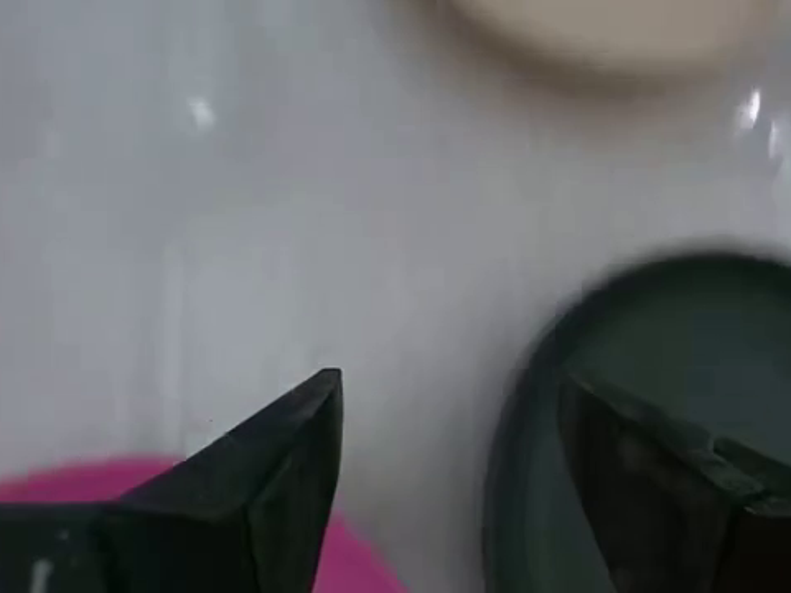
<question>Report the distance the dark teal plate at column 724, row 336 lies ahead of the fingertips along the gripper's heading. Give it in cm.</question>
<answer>around 10 cm</answer>
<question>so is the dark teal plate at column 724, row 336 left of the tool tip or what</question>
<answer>no</answer>
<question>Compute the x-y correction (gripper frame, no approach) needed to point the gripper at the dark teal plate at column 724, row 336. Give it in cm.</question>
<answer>12 cm to the right, 3 cm down</answer>
